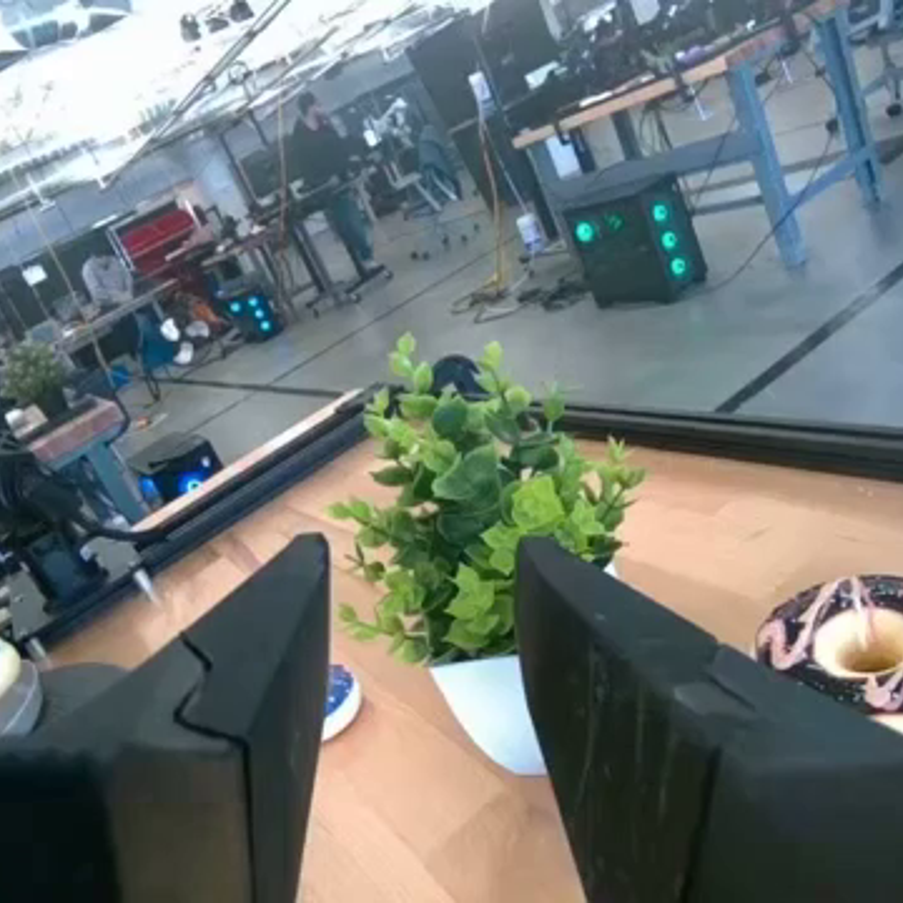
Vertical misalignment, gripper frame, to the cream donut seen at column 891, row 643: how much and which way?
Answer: 104 millimeters down
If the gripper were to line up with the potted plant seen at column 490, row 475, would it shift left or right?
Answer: right
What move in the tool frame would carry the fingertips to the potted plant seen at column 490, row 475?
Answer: 36 millimeters right, then 51 millimeters down, then 163 millimeters forward
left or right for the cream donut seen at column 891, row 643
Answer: right
